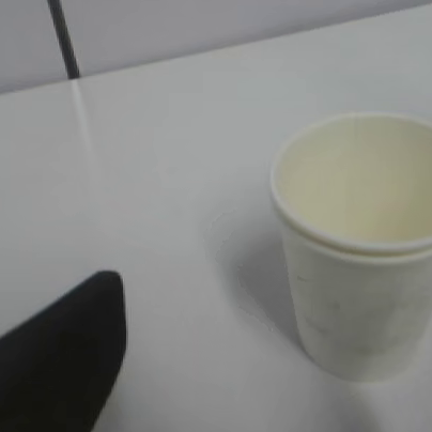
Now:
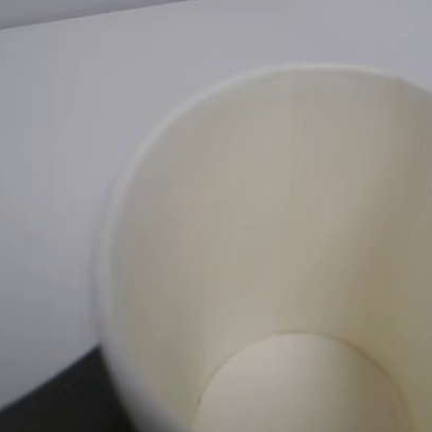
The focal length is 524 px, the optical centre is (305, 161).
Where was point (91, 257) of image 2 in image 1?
[220, 225]
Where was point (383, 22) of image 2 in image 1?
[402, 57]
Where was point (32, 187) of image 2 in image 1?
[172, 184]
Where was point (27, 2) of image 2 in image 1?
[135, 51]
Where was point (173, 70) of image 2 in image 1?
[249, 99]
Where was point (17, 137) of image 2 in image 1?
[153, 151]
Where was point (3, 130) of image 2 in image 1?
[143, 147]
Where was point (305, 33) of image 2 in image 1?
[342, 67]
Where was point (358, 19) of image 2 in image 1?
[383, 54]
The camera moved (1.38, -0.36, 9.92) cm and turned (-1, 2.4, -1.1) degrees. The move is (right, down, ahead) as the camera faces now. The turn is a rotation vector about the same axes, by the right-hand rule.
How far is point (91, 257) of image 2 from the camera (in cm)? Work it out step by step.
Same point in image 1: (220, 225)
Lens distortion: small
With the camera's turn undone = (220, 225) rotated by (1, -2.4, 1.1) degrees = (196, 214)
Shift in x = 196 - 91 = 105 px
Pixels from centre = 196 - 305 = -109 px
Depth = (focal length × move right - pixels from centre × move ahead) / shift = (524 × 1.38 - (-109) × 9.92) / 105 = (723.12 - (-1081.28)) / 105 = 1804.4 / 105 = 17.2 cm
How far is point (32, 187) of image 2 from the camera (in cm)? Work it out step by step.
Same point in image 1: (172, 184)
Lens distortion: small
With the camera's turn undone = (172, 184) rotated by (1, -2.4, 1.1) degrees = (148, 172)
Shift in x = 148 - 32 = 116 px
Pixels from centre = 148 - 305 = -157 px
Depth = (focal length × move right - pixels from centre × move ahead) / shift = (524 × 1.38 - (-157) × 9.92) / 116 = (723.12 - (-1557.44)) / 116 = 2280.56 / 116 = 19.7 cm
